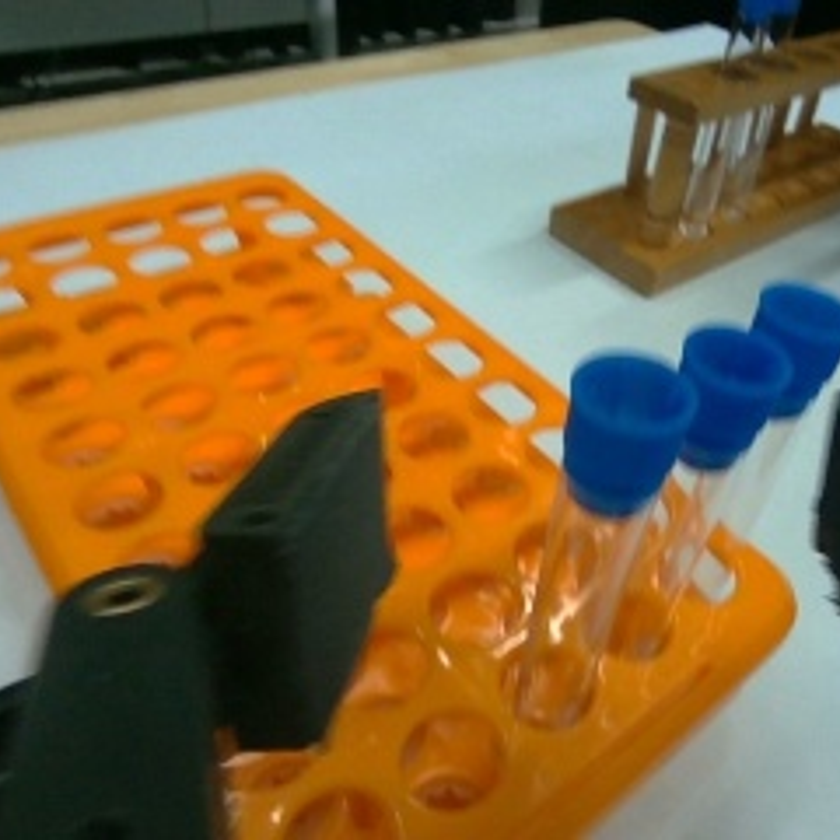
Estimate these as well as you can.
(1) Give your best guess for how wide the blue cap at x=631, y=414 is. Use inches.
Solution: Roughly 0.6in.
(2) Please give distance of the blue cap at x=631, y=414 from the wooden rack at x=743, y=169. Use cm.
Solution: Roughly 29.5cm.
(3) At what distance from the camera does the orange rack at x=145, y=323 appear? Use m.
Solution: Roughly 0.210m.
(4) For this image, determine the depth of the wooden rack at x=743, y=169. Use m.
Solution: Roughly 0.356m.
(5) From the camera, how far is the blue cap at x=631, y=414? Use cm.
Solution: Roughly 10.0cm.
